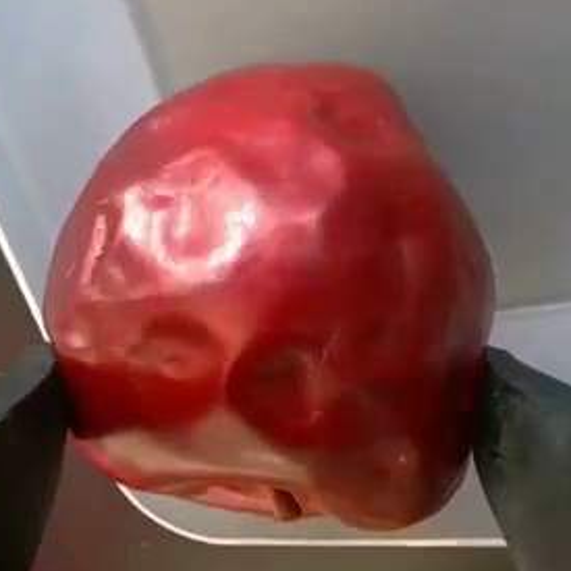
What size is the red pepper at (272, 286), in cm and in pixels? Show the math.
Actual size ≈ 6.7 cm
Opposite edges: (235, 510), (309, 66)
Size in the image = sqrt((309 - 235)^2 + (510 - 66)^2) = 450 px
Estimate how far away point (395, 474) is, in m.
0.09
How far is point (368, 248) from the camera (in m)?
0.09
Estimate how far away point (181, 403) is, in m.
0.09
